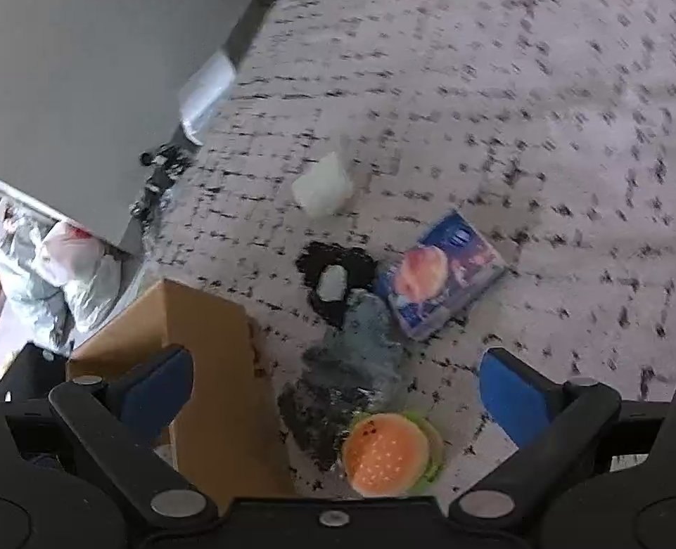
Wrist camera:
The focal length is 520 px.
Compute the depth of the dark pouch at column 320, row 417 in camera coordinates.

31.4 centimeters

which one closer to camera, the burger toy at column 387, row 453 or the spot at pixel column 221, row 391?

the burger toy at column 387, row 453

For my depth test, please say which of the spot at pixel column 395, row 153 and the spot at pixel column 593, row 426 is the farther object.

the spot at pixel column 395, row 153

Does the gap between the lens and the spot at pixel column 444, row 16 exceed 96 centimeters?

no

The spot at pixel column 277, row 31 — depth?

53.8 centimeters

